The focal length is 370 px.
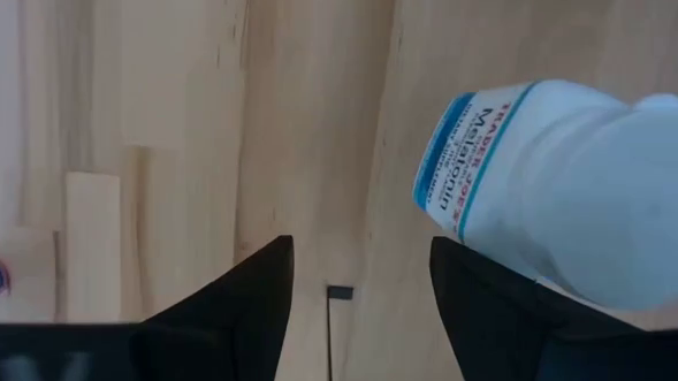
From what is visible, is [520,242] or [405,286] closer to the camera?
[520,242]

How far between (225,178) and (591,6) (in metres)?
0.251

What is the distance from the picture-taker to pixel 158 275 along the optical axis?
12.22 inches

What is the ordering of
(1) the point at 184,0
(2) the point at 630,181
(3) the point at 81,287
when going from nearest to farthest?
(2) the point at 630,181
(1) the point at 184,0
(3) the point at 81,287

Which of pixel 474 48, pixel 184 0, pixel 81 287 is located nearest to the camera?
pixel 474 48

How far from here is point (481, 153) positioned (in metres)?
0.097

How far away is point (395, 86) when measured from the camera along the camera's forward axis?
147 millimetres

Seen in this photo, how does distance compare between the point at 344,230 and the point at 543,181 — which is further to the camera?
the point at 344,230

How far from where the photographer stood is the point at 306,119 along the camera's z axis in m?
0.292

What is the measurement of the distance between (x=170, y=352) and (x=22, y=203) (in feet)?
1.141

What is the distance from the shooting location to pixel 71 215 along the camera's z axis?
29.7cm

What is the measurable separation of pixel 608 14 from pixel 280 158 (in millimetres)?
219

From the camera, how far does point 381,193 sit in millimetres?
154

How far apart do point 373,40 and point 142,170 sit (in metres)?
0.208

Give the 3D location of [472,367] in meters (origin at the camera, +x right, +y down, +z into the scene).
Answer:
(0.030, 0.040, 0.083)

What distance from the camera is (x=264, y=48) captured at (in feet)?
0.921

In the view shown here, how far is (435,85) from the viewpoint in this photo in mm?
147

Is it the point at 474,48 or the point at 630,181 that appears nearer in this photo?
the point at 630,181

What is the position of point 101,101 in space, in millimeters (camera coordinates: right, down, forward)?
(-182, -68, 281)

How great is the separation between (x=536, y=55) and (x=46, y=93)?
32.9 centimetres

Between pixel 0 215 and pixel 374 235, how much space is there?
31.8 centimetres

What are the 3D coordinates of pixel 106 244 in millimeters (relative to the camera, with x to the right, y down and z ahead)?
(-192, 45, 303)

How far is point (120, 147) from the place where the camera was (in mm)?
289
